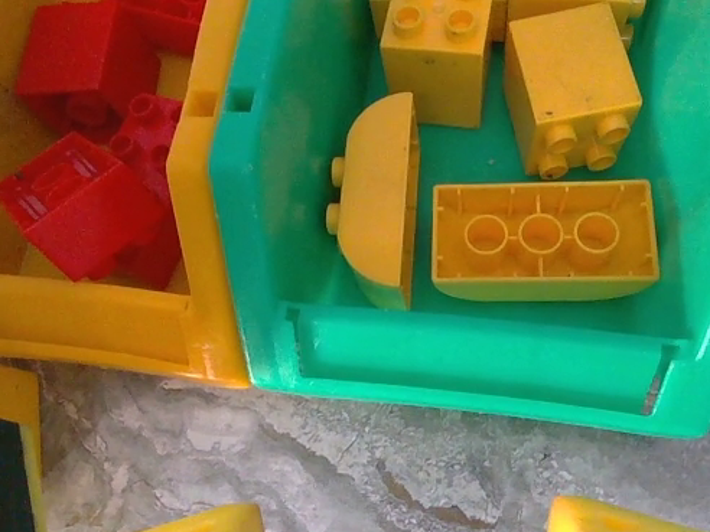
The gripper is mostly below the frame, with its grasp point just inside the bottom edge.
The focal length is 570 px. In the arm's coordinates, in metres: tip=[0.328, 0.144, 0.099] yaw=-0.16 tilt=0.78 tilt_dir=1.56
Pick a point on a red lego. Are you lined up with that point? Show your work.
Red lego: pixel (88, 62)
Spot straight below the gripper: (444, 518)
Offset right in the image ≈ -0.114 m
Offset up in the image ≈ 0.151 m
Image right, in the arm's axes = (cos(yaw), sin(yaw)) = (cos(-0.16), sin(-0.16)) = (0.987, -0.159)
Image up, in the arm's axes = (-sin(yaw), cos(yaw)) = (0.159, 0.987)
Move = offset right * image right + offset up * image up = -0.114 * (0.987, -0.159) + 0.151 * (0.159, 0.987) = (-0.089, 0.167) m
New position = tip + move = (0.328, 0.144) + (-0.089, 0.167) = (0.239, 0.311) m
Distance to move = sqrt((-0.089)^2 + 0.167^2) = 0.189 m
Lined up (within 0.02 m)? 0.189 >= 0.02, so no
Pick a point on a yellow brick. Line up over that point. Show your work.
Yellow brick: pixel (435, 36)
Spot straight below the gripper: (444, 518)
Offset right in the image ≈ 0.005 m
Offset up in the image ≈ 0.138 m
Image right, in the arm's axes = (cos(yaw), sin(yaw)) = (cos(-0.16), sin(-0.16)) = (0.987, -0.159)
Image up, in the arm's axes = (-sin(yaw), cos(yaw)) = (0.159, 0.987)
Move = offset right * image right + offset up * image up = 0.005 * (0.987, -0.159) + 0.138 * (0.159, 0.987) = (0.027, 0.135) m
New position = tip + move = (0.328, 0.144) + (0.027, 0.135) = (0.355, 0.279) m
Distance to move = sqrt(0.027^2 + 0.135^2) = 0.138 m
Already lined up (within 0.02 m)? 0.138 >= 0.02, so no
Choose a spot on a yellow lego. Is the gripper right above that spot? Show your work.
Yellow lego: pixel (534, 241)
Spot straight below the gripper: (444, 518)
Offset right in the image ≈ 0.032 m
Offset up in the image ≈ 0.079 m
Image right, in the arm's axes = (cos(yaw), sin(yaw)) = (cos(-0.16), sin(-0.16)) = (0.987, -0.159)
Image up, in the arm's axes = (-sin(yaw), cos(yaw)) = (0.159, 0.987)
Move = offset right * image right + offset up * image up = 0.032 * (0.987, -0.159) + 0.079 * (0.159, 0.987) = (0.044, 0.073) m
New position = tip + move = (0.328, 0.144) + (0.044, 0.073) = (0.372, 0.217) m
Distance to move = sqrt(0.044^2 + 0.073^2) = 0.085 m
Lined up (within 0.02 m)? 0.085 >= 0.02, so no
